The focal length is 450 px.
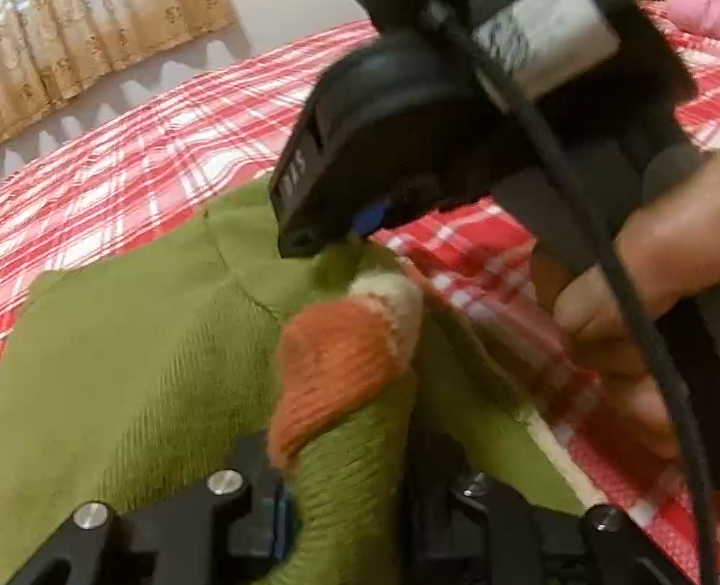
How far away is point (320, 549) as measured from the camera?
0.069m

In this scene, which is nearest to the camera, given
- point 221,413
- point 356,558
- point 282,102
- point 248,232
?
point 356,558

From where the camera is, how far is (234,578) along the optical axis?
66mm

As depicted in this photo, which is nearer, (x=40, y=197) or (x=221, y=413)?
(x=221, y=413)

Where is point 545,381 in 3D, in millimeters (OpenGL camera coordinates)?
(68, -32, -150)

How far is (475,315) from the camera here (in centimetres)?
18.5

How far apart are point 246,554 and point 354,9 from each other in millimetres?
2405

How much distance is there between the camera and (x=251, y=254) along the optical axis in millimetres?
214

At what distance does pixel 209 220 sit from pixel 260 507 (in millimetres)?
217

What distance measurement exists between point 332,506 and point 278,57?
1.204 m

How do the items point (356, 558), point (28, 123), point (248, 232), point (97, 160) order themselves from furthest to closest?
point (28, 123), point (97, 160), point (248, 232), point (356, 558)

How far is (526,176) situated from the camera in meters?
0.113

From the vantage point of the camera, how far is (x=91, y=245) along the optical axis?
0.406 m

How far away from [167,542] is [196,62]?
2.184 metres

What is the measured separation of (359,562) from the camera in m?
0.069

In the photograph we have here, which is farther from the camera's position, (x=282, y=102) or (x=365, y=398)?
(x=282, y=102)

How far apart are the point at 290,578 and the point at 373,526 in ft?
0.059

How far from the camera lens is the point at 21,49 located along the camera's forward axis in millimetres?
1297

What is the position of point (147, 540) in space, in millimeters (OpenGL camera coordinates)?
(-38, -45, -65)

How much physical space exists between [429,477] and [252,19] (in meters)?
2.221

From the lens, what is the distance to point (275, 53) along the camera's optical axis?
114.3 cm

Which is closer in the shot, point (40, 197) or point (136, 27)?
point (40, 197)

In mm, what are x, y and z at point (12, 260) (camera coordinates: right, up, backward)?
(-451, 39, -447)
